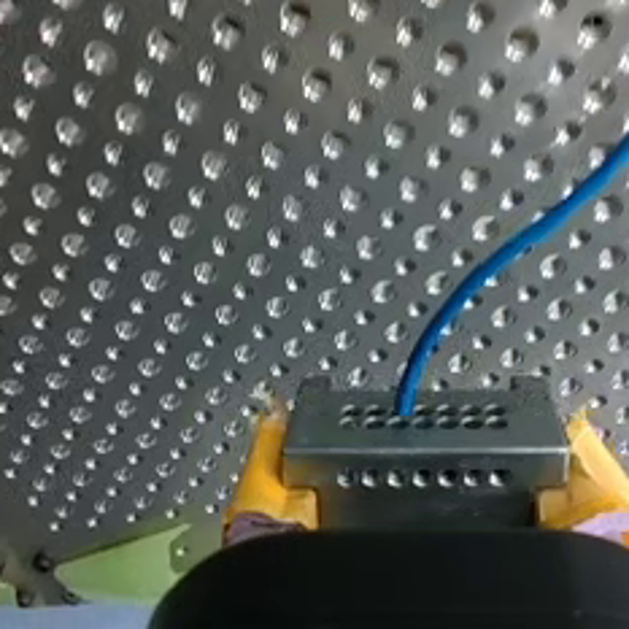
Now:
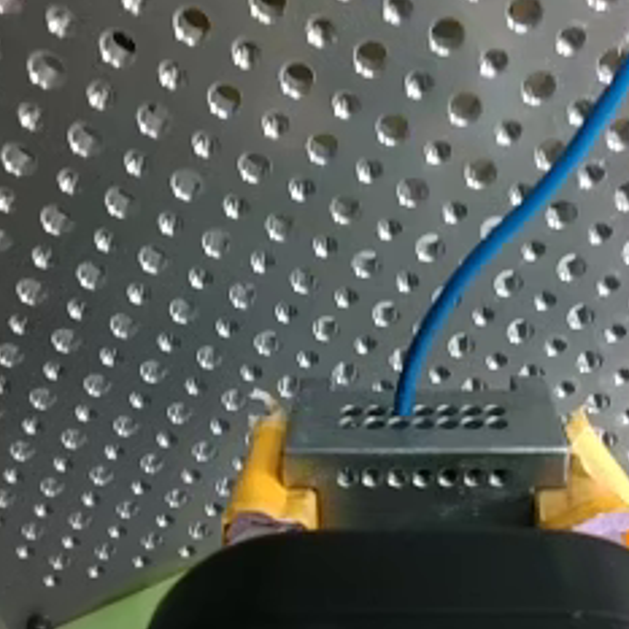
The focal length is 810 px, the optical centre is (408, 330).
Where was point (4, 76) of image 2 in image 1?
[37, 132]
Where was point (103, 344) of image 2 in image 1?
[109, 342]
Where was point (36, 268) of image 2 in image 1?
[56, 279]
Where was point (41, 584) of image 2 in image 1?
[47, 528]
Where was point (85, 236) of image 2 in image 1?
[97, 258]
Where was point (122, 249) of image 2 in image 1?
[128, 271]
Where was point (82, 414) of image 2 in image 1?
[89, 395]
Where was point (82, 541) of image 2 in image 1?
[83, 496]
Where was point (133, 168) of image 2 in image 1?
[140, 209]
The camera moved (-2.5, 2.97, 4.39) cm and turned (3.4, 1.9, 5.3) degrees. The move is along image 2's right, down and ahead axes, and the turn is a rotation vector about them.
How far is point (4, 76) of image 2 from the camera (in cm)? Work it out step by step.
Same point in image 1: (37, 132)
Lens distortion: small
Corrected for the turn = (37, 132) rotated by (-3.4, -1.9, -5.3) degrees = (-6, 216)
Shift in y = 216 - 76 = 140 px
Pixels from centre = 216 - 330 = -114 px
Depth = (focal length × move down - pixels from centre × move ahead) / shift = (810 × 2.97 - (-114) × 4.39) / 140 = (2405.7 - (-500.46)) / 140 = 2906.16 / 140 = 20.8 cm
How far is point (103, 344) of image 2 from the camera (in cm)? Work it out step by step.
Same point in image 1: (109, 342)
Lens distortion: small
Corrected for the turn = (109, 342) rotated by (-3.4, -1.9, -5.3) degrees = (82, 420)
Shift in y = 420 - 344 = 76 px
Pixels from centre = 420 - 330 = 90 px
Depth = (focal length × move down - pixels from centre × move ahead) / shift = (810 × 2.97 - 90 × 4.39) / 76 = (2405.7 - 395.1) / 76 = 2010.6 / 76 = 26.5 cm
